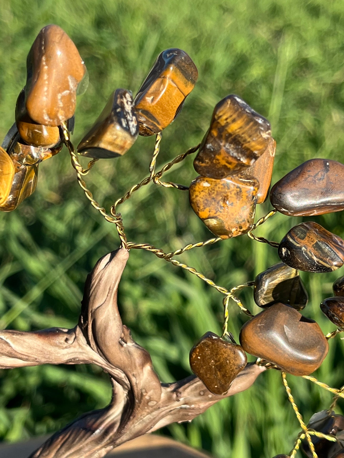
Q1. Where along the depth axis is the banded tiger's eye stone at x=52, y=77, counting from the camera?
A) 27 centimetres
B) 14 centimetres
A1. B

Q2. What's the range from the camera to the twisted gold wire at x=88, y=192?
A) 14 centimetres
B) 25 centimetres
A2. A

Q3. For this image, determine the depth of the spot at pixel x=281, y=195.
A) 48 centimetres
B) 15 centimetres
C) 32 centimetres
D) 22 centimetres
A3. B

Q4. What's the depth of the spot at pixel x=116, y=134 in this frame?
A) 14 centimetres
B) 28 centimetres
A4. A

Q5. How far away from the viewer does the spot at pixel x=299, y=361 sit?
A) 15 centimetres
B) 30 centimetres
A5. A

Q6. Depth of the spot at pixel x=241, y=132 from the viewer?
A) 8 centimetres
B) 14 centimetres
C) 4 centimetres
A6. B

